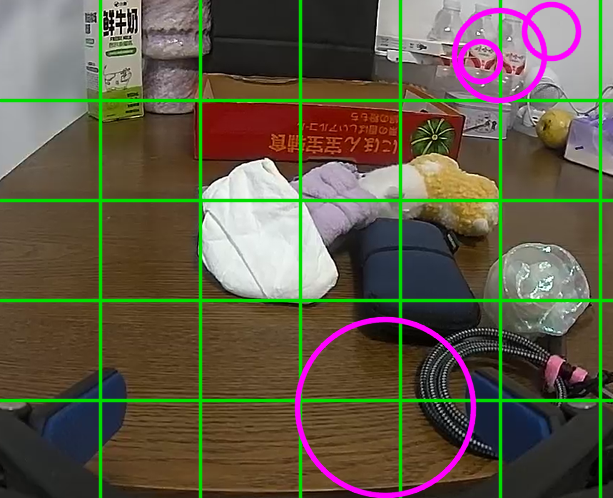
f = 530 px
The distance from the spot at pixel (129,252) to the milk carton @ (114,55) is 46.3 centimetres.
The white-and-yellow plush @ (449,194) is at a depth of 44.4 centimetres.
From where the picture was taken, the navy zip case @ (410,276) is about 33.0 centimetres away.
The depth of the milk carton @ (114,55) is 71.8 centimetres.
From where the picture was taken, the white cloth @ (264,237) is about 35.4 centimetres away.
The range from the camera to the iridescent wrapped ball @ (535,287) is 28.9 centimetres.
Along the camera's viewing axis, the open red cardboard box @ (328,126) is 60.0 centimetres out.
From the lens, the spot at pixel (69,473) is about 6.9 centimetres away.
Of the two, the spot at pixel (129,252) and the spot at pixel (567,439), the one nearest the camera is the spot at pixel (567,439).
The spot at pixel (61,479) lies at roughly 6.7 centimetres from the camera.
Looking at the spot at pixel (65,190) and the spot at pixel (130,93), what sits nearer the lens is the spot at pixel (65,190).
